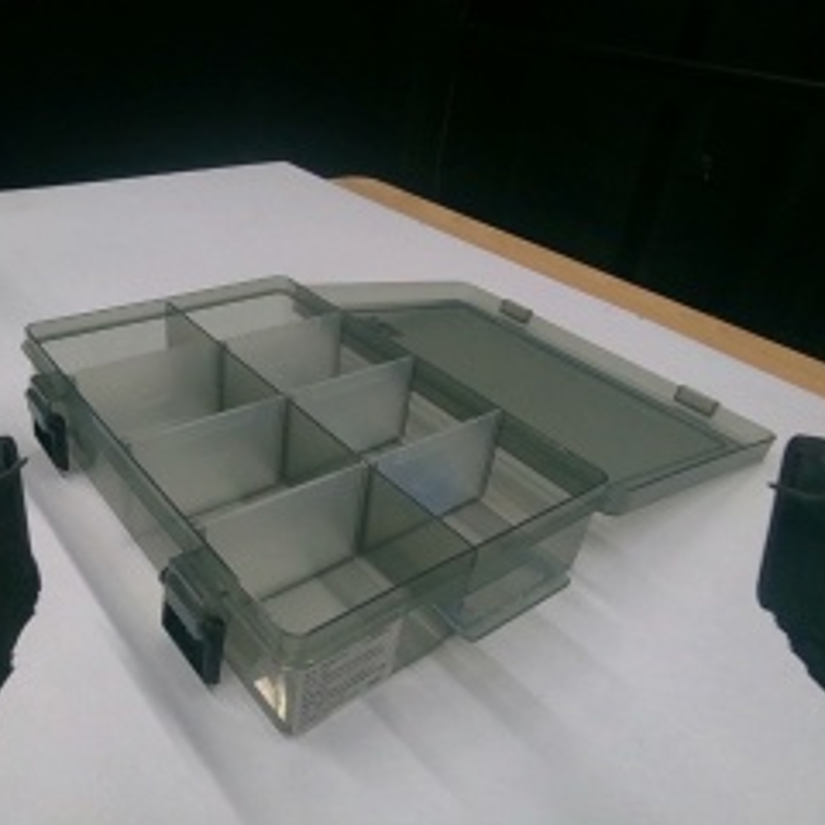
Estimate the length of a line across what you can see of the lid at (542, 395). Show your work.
Physical span ≈ 20.5 cm
Endpoints: (322, 286), (707, 478)
Span in pixels = sqrt((707 - 322)^2 + (478 - 286)^2) = 430 px
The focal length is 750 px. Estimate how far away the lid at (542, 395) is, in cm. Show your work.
Distance from the camera = focal length * physical span / span in pixels = 750 * 20.5 / 430 = 35.8 cm
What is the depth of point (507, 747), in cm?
20.3
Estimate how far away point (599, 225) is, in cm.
147.5
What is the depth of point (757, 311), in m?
1.597
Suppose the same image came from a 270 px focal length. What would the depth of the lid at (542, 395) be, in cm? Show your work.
Distance from the camera = focal length * physical span / span in pixels = 270 * 20.5 / 430 = 12.9 cm
